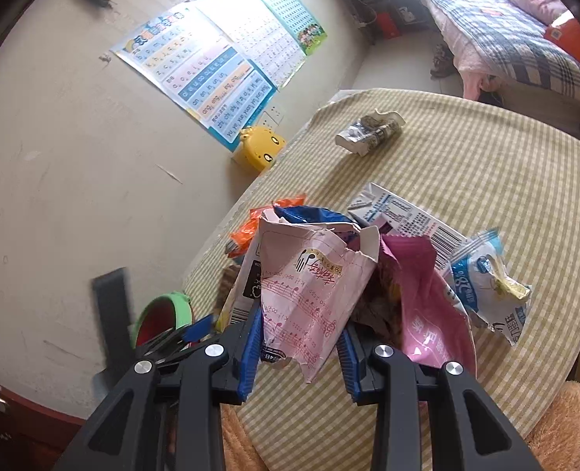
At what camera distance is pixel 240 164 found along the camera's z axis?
0.808 metres

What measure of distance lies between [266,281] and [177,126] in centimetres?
70.4

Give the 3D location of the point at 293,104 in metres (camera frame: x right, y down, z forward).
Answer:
(0.011, -0.599, 0.979)

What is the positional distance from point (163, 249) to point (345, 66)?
5.118 ft

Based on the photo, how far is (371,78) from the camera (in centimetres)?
130.5

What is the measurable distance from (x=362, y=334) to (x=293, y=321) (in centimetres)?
3.0

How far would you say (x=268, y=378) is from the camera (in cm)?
23.3

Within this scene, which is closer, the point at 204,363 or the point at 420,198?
the point at 204,363

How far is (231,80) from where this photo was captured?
0.732 meters

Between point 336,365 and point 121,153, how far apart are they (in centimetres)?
68.1

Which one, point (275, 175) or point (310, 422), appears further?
point (275, 175)

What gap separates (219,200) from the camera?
75.8 centimetres

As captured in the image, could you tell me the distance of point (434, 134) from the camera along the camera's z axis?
0.258 meters

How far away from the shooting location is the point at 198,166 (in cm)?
69.1

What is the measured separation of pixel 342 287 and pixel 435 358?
0.060 metres

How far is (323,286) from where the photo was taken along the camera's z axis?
0.098 m

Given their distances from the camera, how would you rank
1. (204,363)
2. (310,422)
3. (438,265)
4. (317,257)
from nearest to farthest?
(204,363) < (317,257) < (438,265) < (310,422)

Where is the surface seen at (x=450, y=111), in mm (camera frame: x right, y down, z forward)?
(230, -185, 256)

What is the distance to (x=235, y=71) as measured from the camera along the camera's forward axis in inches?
29.12

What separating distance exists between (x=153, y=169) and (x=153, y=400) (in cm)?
67.5

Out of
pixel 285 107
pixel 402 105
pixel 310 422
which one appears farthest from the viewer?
pixel 285 107

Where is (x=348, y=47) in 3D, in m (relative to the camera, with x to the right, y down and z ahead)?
(0.417, -1.414, 1.349)

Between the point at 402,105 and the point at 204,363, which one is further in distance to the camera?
the point at 402,105
